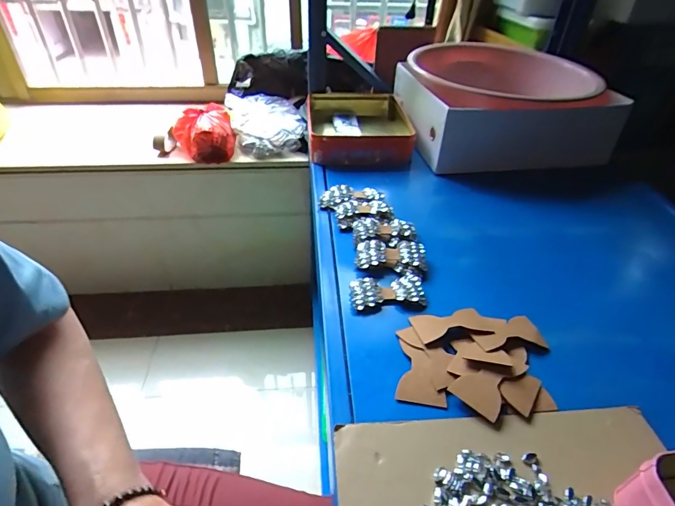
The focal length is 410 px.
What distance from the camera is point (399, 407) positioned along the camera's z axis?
39.3 cm

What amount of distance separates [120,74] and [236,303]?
1.10 m

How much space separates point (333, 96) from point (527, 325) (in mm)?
746

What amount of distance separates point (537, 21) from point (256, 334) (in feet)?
4.27

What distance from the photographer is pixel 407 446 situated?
357mm

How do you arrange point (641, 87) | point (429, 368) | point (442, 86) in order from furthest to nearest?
point (641, 87) > point (442, 86) > point (429, 368)

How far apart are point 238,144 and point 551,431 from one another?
107.1 cm

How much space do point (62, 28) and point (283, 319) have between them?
139.2cm

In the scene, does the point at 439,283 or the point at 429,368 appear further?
the point at 439,283

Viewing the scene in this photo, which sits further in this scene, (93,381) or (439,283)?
(439,283)

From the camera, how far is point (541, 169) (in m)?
0.82

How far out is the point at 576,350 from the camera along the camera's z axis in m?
0.46

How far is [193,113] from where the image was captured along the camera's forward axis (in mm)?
1158

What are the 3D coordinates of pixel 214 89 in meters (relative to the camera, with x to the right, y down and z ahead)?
(-0.429, -0.571, 1.433)

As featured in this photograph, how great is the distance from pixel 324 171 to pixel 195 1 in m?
1.07

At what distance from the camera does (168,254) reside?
1383 mm

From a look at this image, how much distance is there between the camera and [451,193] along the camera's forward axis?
730 mm

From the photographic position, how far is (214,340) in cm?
130.4

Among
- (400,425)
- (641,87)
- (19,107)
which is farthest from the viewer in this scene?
(19,107)

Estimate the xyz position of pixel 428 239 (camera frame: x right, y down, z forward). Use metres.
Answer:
(0.137, -0.020, 0.622)

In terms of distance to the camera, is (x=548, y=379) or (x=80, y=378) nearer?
(x=80, y=378)

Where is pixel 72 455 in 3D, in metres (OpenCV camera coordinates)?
(-0.162, 0.123, 0.250)

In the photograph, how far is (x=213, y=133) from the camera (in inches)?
43.67
